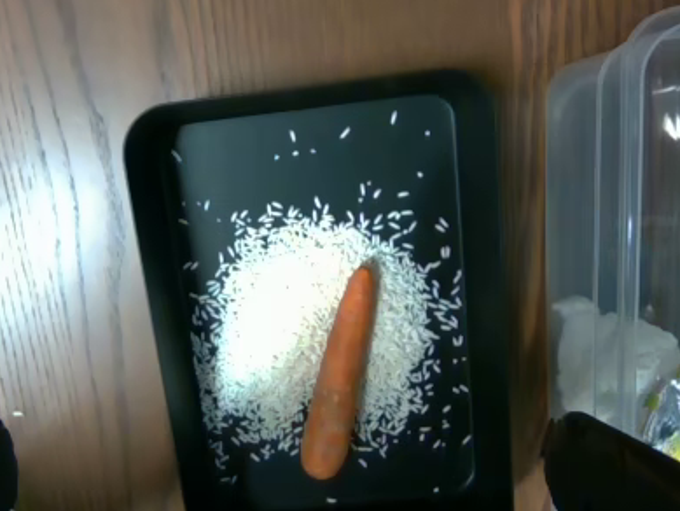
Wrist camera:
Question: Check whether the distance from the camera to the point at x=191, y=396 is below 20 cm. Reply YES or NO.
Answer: NO

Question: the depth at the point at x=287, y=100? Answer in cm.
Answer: 30.9 cm

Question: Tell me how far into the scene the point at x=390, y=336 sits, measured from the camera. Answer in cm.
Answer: 35.1 cm

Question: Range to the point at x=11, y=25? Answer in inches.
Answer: 11.7 in

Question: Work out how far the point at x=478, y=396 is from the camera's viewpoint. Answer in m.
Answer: 0.363 m

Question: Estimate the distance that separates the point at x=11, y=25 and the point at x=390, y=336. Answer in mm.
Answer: 284 mm

